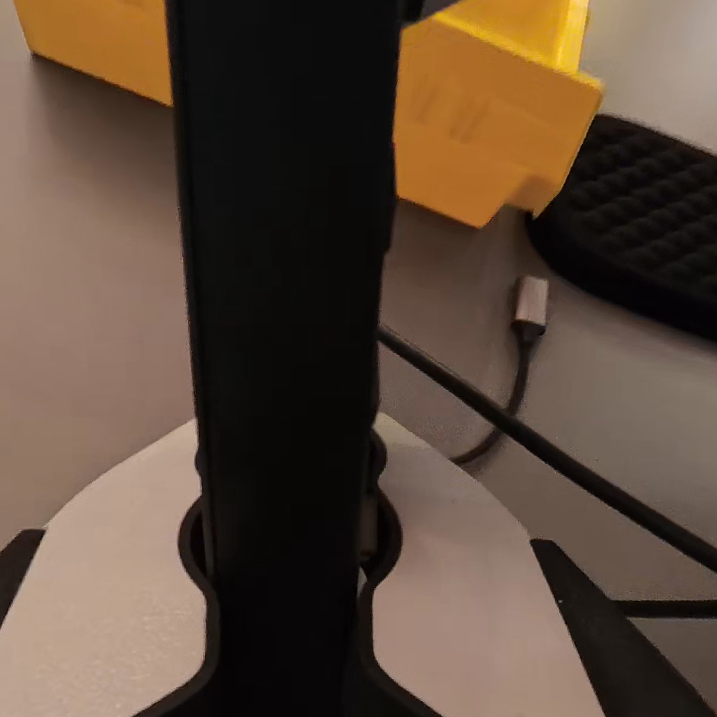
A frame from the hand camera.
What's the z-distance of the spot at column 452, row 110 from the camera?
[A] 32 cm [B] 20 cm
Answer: A
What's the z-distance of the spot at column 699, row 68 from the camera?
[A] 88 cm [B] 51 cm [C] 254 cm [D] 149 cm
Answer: B
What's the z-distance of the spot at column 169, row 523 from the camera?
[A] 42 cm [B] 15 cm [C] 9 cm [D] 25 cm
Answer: C
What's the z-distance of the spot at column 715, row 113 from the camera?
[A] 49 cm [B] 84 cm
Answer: A
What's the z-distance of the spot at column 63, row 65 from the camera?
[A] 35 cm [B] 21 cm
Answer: A
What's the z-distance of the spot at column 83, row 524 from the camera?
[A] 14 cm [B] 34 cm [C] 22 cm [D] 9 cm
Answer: D
